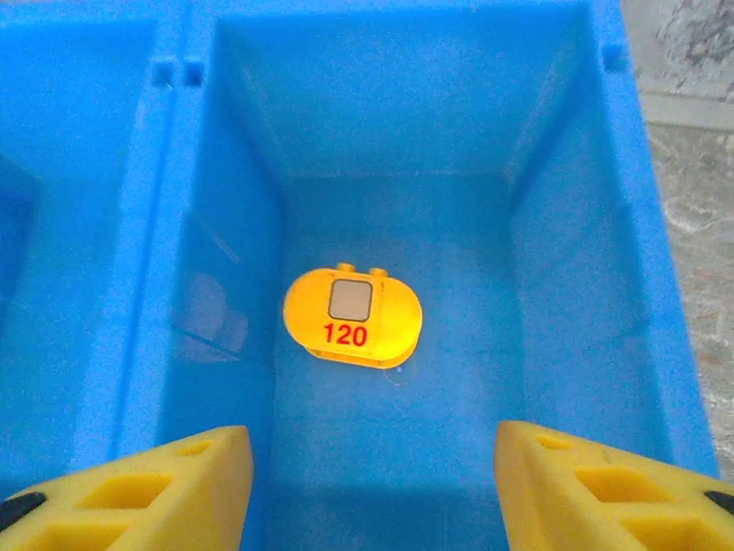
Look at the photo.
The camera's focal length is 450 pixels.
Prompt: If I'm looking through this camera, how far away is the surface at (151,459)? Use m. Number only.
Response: 0.075

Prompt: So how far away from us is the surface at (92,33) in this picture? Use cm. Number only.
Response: 16.5

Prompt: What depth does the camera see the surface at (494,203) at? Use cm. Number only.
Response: 24.7

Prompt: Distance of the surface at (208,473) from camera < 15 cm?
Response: Yes.

